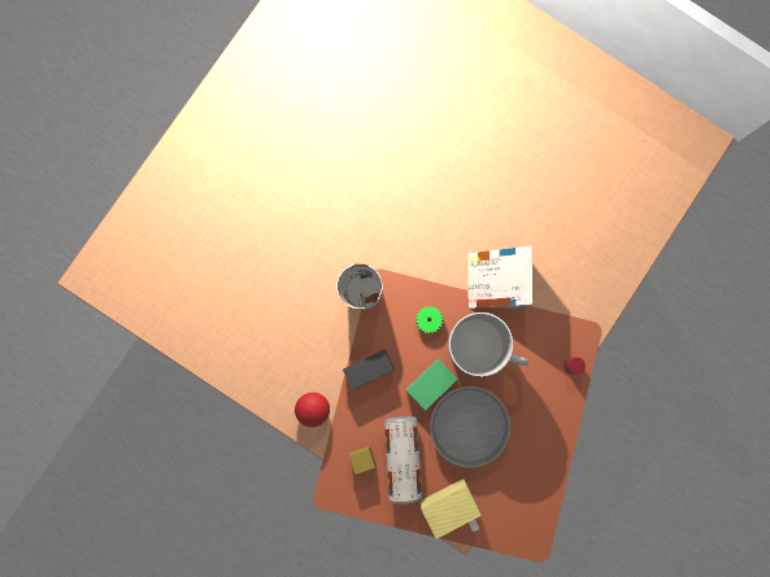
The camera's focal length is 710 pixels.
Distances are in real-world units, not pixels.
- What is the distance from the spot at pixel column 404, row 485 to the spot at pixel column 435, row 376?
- 0.180 m
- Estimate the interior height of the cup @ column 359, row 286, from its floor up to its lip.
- 0.085 m
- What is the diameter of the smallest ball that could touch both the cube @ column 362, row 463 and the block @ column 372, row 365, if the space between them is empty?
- 0.098 m
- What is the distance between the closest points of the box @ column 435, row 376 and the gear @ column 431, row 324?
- 0.043 m
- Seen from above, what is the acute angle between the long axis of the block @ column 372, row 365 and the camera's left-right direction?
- 26°
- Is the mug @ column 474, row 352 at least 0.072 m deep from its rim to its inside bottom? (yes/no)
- yes
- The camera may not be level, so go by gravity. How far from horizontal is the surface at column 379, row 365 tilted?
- 0°
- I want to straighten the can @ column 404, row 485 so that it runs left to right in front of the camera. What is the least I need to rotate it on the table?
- 87°
